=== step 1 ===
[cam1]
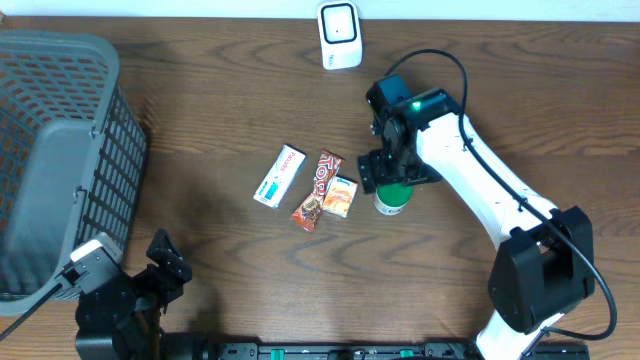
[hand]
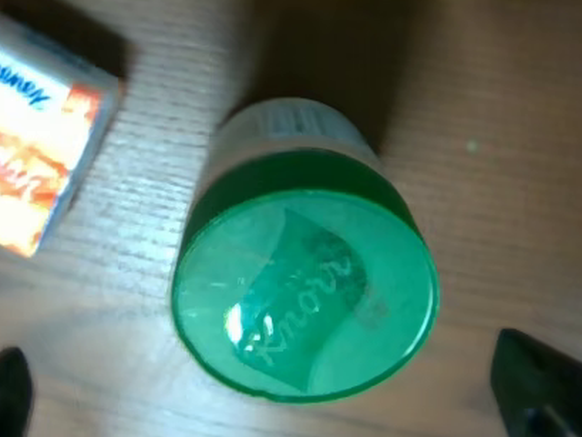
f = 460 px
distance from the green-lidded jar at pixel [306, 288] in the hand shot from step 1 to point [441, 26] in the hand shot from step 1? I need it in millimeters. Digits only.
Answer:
119
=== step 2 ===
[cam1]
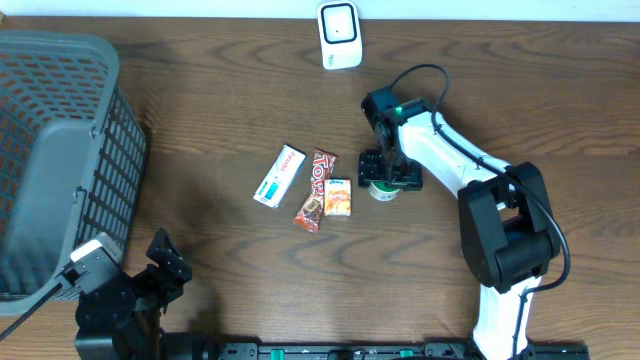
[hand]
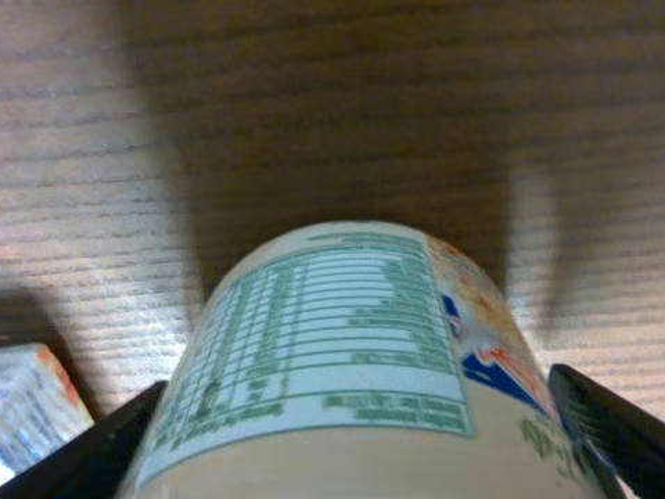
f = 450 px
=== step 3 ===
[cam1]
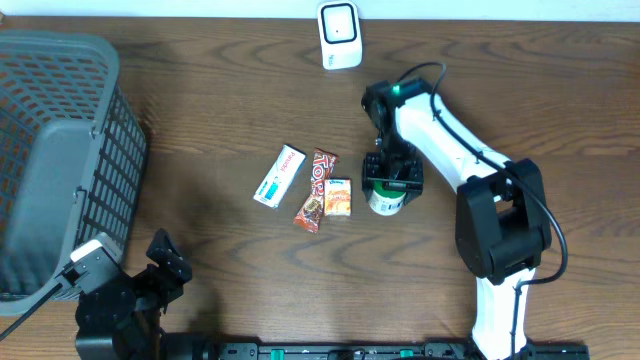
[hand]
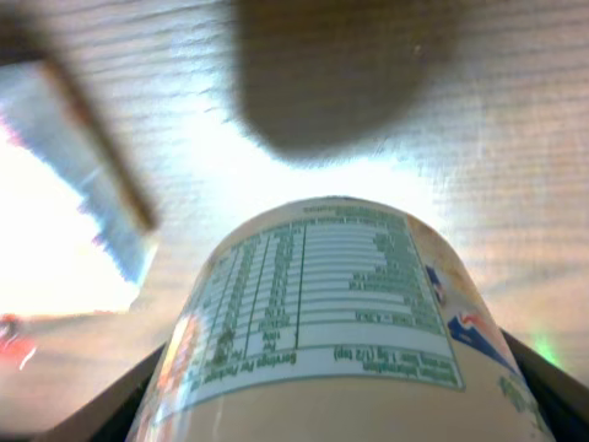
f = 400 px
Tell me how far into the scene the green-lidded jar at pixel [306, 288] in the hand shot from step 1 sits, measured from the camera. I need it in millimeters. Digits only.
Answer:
97
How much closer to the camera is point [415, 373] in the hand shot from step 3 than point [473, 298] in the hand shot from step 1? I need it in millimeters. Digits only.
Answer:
174
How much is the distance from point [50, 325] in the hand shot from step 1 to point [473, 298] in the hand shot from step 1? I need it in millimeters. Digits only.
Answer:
206
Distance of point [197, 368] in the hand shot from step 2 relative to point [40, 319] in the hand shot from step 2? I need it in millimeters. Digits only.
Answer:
58
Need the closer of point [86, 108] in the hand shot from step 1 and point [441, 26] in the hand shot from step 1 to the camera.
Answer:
point [86, 108] in the hand shot from step 1
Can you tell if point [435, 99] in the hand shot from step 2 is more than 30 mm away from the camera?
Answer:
yes
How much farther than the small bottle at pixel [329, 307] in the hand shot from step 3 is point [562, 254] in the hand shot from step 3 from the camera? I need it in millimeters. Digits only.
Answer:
94
